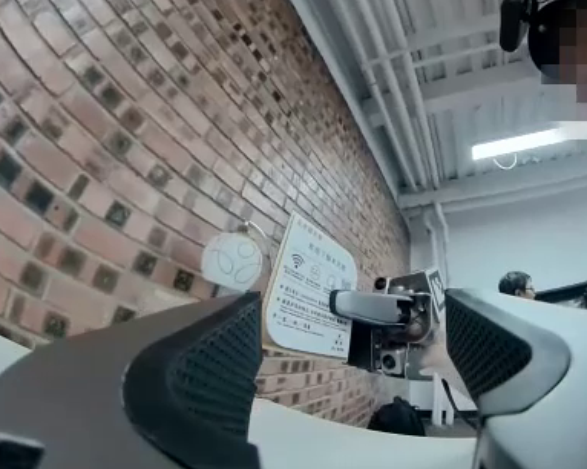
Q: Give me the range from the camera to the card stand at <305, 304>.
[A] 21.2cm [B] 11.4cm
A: A
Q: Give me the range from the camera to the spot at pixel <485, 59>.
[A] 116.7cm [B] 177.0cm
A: A
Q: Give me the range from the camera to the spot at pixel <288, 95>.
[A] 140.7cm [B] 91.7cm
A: B
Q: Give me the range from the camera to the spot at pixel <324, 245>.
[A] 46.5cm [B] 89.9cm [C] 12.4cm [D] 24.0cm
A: D
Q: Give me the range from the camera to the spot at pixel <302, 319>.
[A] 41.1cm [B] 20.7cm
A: B
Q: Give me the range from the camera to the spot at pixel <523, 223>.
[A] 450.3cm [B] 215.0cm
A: B
